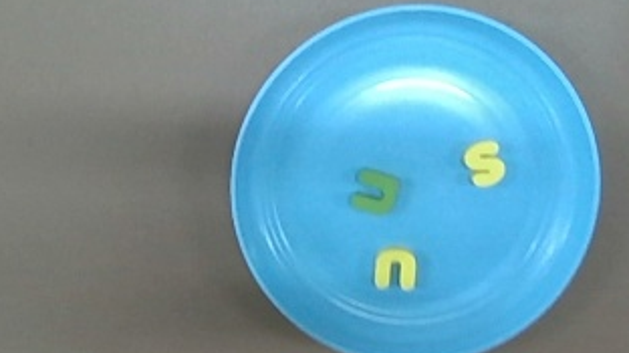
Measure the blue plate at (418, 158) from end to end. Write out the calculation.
Real size: about 19.7 cm
Edge pixels: (286, 315), (546, 55)
Size in pixels = sqrt((546 - 286)^2 + (315 - 55)^2) = 368 px
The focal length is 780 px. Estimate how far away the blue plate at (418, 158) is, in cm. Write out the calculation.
Depth = focal length * real size / size in pixels = 780 * 19.7 / 368 = 41.8 cm
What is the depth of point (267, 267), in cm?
44.0
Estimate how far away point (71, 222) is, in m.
0.459
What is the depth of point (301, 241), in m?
0.447
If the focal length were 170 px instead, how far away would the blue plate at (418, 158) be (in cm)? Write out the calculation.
Depth = focal length * real size / size in pixels = 170 * 19.7 / 368 = 9.1 cm
